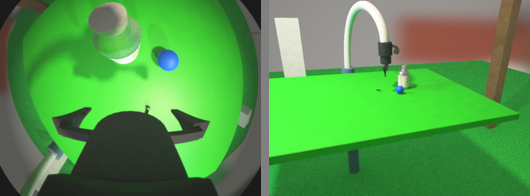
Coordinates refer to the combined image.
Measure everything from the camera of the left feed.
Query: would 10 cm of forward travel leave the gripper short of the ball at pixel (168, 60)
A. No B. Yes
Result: A
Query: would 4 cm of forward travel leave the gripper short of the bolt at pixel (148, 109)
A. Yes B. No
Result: A
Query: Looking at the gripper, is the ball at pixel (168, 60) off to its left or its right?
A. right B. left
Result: A
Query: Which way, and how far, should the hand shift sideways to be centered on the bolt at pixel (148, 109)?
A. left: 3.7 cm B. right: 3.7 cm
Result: B
